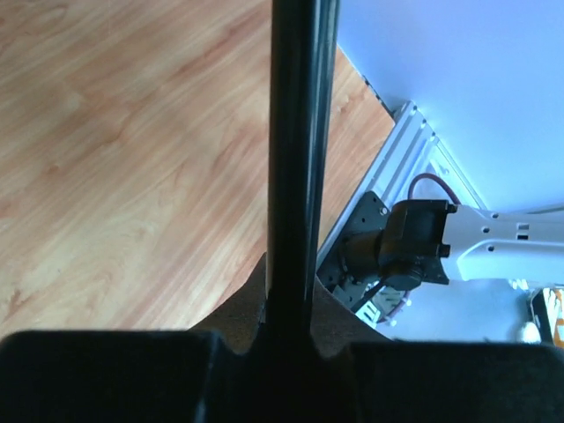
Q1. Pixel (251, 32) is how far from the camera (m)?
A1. approx. 0.477 m

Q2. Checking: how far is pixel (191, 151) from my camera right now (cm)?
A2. approx. 40.2 cm

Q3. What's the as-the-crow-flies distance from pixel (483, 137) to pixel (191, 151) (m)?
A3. approx. 0.487 m

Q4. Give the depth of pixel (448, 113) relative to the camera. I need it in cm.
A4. approx. 62.8 cm

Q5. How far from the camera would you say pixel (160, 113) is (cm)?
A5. approx. 39.0 cm

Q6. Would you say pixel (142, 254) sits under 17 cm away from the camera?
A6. no

